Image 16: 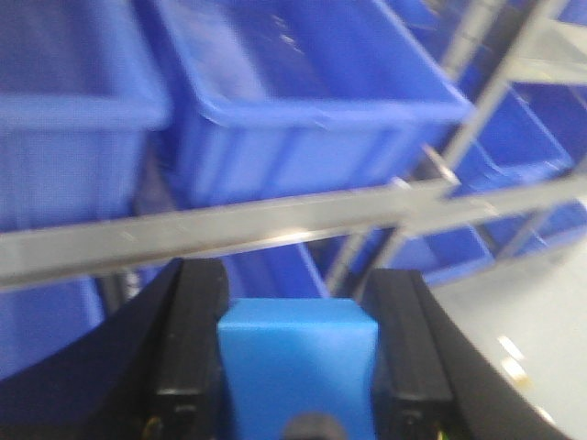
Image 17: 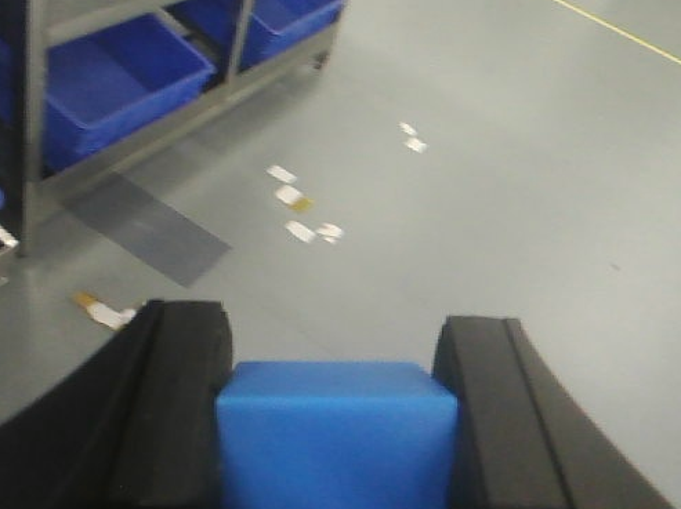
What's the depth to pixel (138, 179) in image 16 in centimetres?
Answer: ~55.0 cm.
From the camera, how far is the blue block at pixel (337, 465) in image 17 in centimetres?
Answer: ~10.0 cm.
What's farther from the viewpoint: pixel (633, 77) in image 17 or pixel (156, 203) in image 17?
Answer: Pixel (633, 77) in image 17.
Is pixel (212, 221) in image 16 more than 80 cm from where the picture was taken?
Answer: No.
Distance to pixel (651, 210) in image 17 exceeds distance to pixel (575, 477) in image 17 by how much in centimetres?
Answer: ~202.8 cm.
